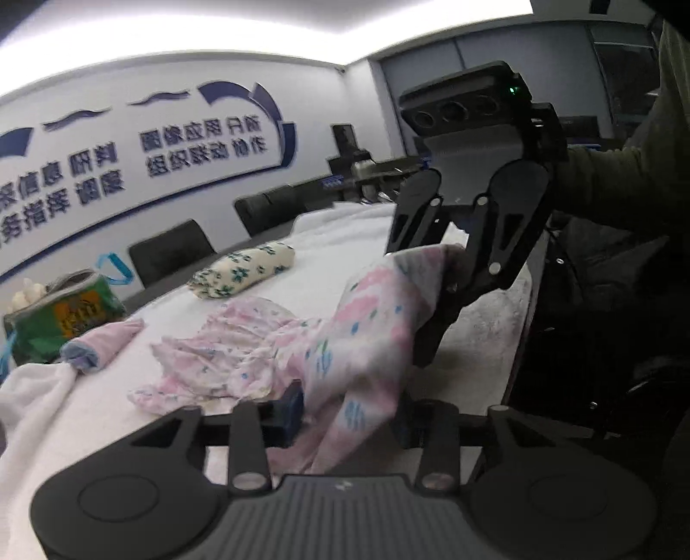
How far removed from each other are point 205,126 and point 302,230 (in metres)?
2.513

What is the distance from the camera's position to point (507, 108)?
0.503ft

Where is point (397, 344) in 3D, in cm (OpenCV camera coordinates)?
(2.1, 1.3, 12.6)

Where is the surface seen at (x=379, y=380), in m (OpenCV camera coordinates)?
(0.013, 0.026, 0.121)

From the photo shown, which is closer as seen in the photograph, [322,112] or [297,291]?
[297,291]

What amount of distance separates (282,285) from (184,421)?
1.375 ft

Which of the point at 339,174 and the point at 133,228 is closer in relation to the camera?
the point at 133,228

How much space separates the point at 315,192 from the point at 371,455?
125.75 inches

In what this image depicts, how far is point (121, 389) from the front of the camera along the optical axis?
0.299 m

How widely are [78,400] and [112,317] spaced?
38.9 centimetres

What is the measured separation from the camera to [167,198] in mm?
2333

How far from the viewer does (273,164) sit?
123.73 inches

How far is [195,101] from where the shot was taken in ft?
7.658

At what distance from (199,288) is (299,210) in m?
1.611

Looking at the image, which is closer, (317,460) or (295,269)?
(317,460)

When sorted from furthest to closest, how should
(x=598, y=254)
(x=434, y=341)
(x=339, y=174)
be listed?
(x=339, y=174) > (x=598, y=254) > (x=434, y=341)

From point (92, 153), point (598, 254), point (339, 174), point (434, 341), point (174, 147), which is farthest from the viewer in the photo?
point (339, 174)

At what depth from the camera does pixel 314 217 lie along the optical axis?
0.894m

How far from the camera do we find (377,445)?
16.1 cm

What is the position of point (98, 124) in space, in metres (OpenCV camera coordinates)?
(-2.020, -1.540, 1.698)

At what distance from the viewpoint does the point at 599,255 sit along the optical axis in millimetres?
390

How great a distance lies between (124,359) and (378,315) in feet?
1.391

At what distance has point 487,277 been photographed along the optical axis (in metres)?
0.158
